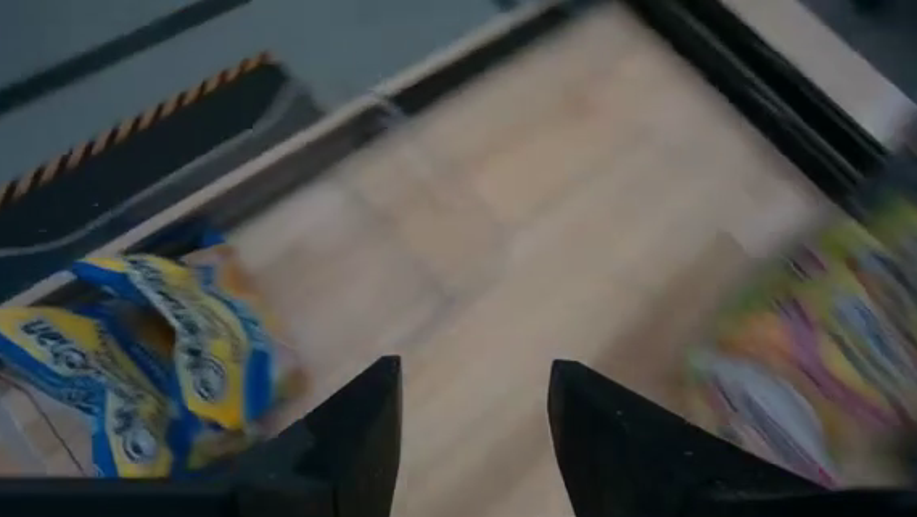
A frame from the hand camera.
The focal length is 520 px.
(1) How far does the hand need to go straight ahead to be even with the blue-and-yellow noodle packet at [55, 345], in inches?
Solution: 4.8 in
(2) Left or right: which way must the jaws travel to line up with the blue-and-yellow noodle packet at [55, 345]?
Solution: Left
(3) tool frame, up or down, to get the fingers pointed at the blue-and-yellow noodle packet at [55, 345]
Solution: Down
